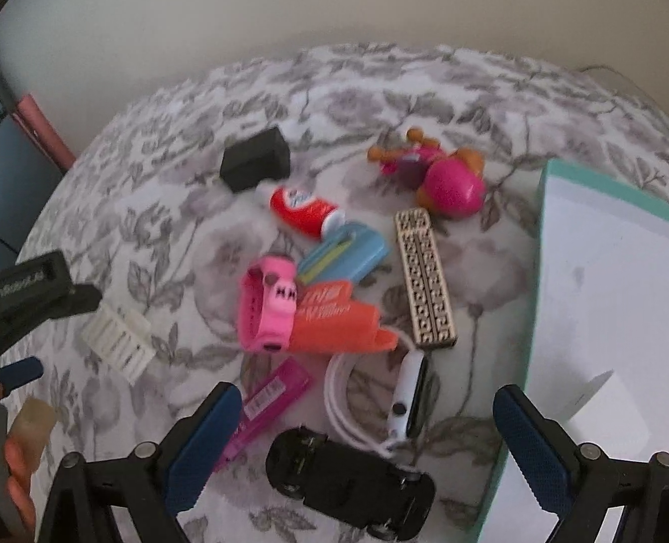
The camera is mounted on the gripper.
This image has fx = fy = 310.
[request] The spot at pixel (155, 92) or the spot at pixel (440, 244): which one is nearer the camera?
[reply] The spot at pixel (440, 244)
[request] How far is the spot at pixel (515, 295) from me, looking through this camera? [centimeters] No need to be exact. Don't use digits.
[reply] Fifteen centimetres
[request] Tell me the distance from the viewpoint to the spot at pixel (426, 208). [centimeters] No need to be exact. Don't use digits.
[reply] Eighteen centimetres
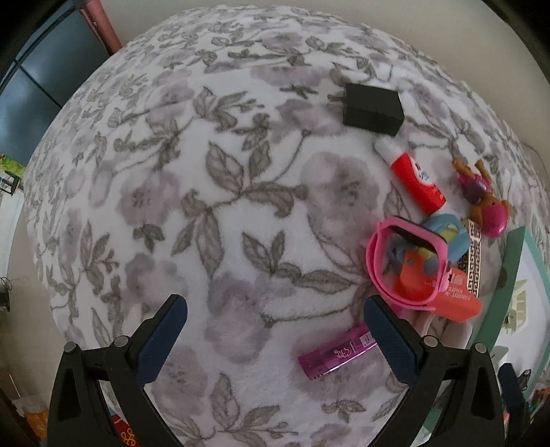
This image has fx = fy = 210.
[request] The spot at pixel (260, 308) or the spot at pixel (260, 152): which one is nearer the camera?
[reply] The spot at pixel (260, 308)
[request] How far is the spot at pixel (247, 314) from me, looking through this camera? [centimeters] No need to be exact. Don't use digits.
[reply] Fourteen centimetres
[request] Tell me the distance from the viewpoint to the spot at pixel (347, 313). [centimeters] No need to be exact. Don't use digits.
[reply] Thirteen centimetres
